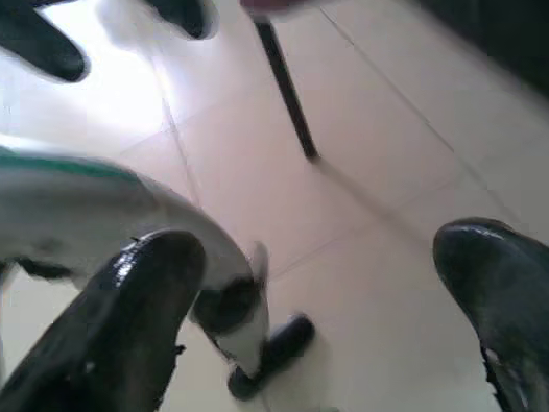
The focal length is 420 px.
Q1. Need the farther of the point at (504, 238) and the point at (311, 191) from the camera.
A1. As for the point at (504, 238) and the point at (311, 191), the farther away is the point at (311, 191).

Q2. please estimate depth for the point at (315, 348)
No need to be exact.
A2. The camera sees the point at (315, 348) at a depth of 784mm.

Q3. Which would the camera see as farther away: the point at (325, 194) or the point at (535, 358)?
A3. Checking the point at (325, 194) against the point at (535, 358), the farther from the camera turns out to be the point at (325, 194).

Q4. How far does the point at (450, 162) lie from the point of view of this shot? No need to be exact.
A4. The distance between the lens and the point at (450, 162) is 920mm.

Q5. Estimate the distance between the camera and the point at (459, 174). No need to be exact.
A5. The scene depth at the point at (459, 174) is 899mm.

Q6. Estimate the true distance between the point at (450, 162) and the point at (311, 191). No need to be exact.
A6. The distance of the point at (450, 162) from the point at (311, 191) is about 313mm.

